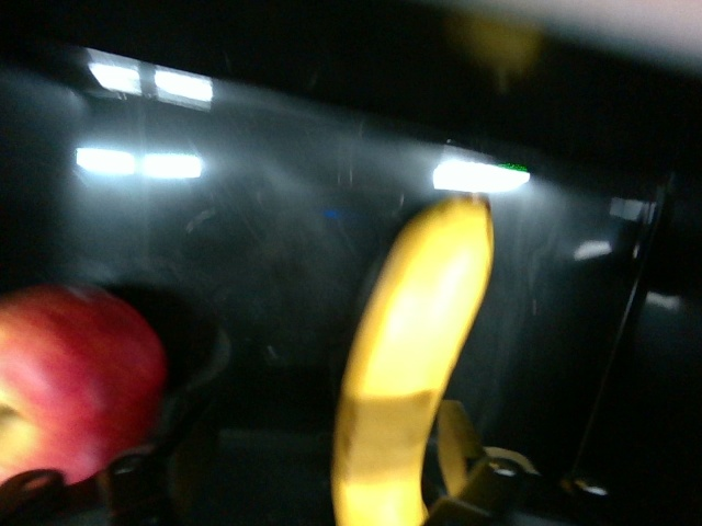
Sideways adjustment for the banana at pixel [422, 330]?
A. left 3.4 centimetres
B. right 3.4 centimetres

B

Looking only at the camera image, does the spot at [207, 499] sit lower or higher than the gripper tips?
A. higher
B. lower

B

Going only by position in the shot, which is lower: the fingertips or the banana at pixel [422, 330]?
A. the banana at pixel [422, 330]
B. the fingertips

B

